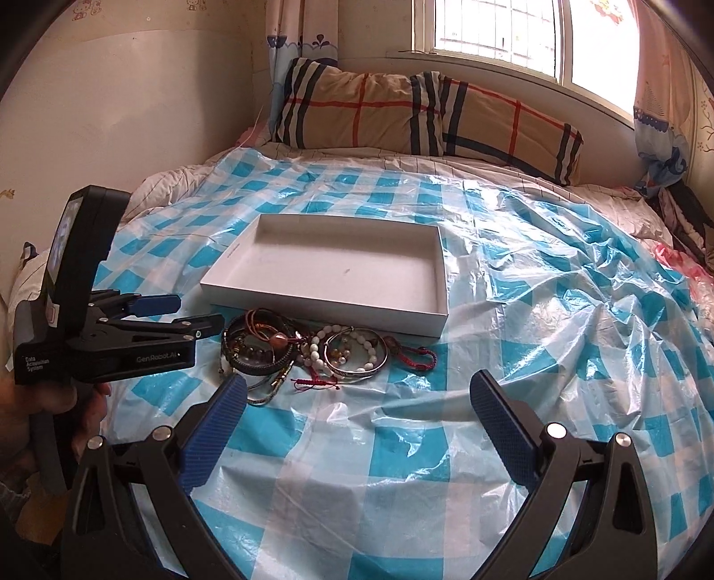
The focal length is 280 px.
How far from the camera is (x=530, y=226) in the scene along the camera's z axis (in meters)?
0.500

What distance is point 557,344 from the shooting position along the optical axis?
233mm

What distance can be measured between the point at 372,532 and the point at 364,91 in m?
1.110

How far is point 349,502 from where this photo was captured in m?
0.134

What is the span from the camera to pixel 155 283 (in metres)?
0.335

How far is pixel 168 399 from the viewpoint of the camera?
7.56 inches

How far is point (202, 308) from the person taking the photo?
0.308m

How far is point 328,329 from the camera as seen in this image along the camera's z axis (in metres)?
0.285

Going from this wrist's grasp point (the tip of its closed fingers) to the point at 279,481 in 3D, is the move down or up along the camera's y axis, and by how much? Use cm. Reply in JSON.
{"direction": "down", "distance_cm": 8.1}

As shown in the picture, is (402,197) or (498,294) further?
(402,197)

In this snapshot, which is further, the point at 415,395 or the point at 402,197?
the point at 402,197

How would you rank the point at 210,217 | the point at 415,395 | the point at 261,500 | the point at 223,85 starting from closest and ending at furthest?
the point at 261,500
the point at 415,395
the point at 210,217
the point at 223,85

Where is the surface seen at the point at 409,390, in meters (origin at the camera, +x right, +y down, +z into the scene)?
(0.046, 0.082, 0.236)

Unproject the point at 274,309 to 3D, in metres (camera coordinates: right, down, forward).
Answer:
(-0.094, 0.012, 0.298)

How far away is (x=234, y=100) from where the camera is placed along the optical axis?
925 millimetres

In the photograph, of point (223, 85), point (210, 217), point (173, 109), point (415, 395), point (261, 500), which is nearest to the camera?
point (261, 500)

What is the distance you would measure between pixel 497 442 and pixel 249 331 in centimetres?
25.0

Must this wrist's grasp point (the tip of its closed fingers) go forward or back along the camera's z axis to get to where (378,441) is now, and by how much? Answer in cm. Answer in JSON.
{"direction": "forward", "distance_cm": 6.6}

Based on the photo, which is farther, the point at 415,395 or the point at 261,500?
the point at 415,395

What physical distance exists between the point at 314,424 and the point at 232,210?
475 mm

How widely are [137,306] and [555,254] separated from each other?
570mm

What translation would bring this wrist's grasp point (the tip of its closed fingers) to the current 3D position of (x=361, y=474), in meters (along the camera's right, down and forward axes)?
(0.001, 0.082, 0.029)

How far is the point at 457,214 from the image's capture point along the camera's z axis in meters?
0.517

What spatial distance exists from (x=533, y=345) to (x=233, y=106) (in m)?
1.390

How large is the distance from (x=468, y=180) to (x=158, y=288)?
76.8cm

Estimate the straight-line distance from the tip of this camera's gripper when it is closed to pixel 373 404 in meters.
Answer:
0.113

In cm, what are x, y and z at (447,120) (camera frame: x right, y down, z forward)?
(32.0, -64.4, 79.8)
